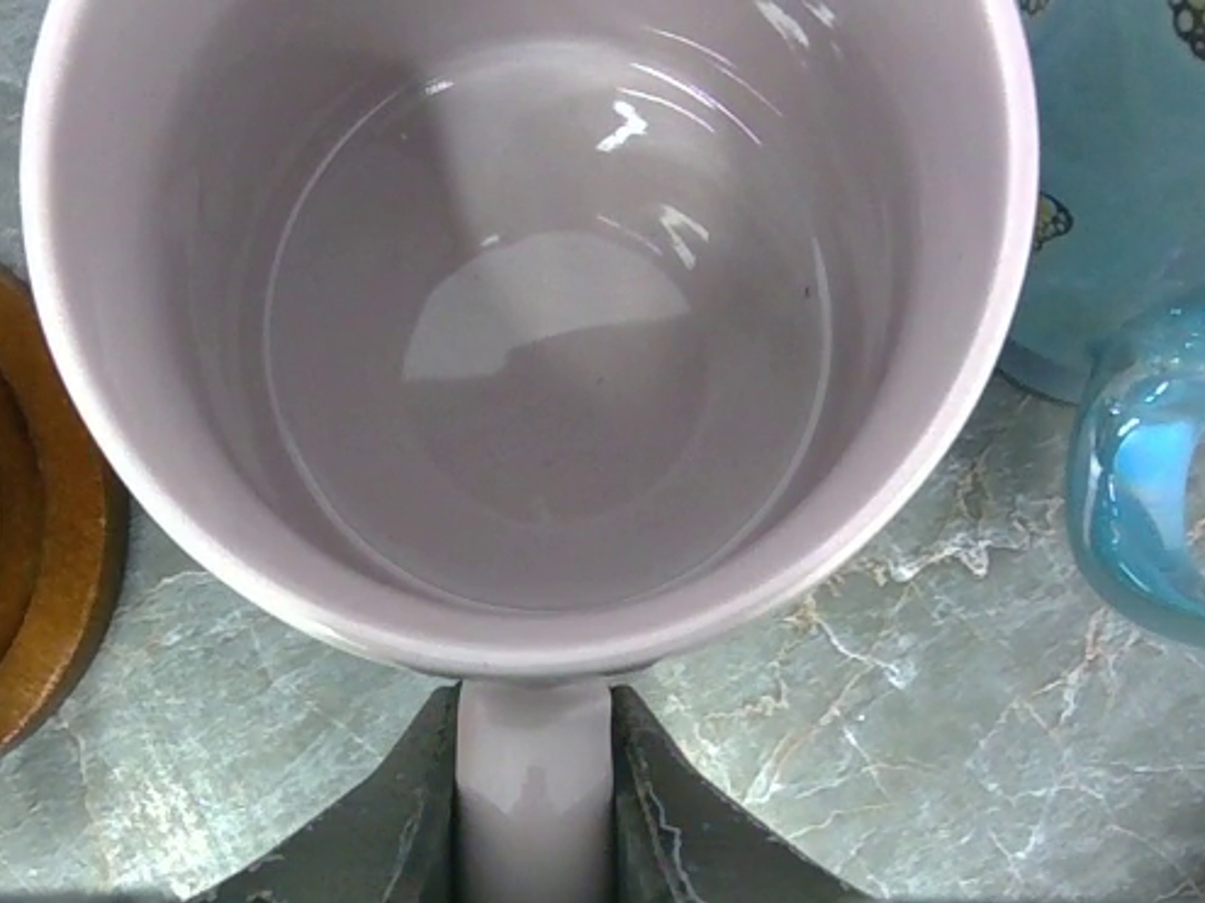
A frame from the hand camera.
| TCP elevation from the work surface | 0.045 m. |
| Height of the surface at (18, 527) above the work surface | 0.018 m. |
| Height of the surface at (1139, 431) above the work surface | 0.033 m. |
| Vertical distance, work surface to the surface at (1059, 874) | 0.000 m. |
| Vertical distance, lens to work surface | 0.192 m. |
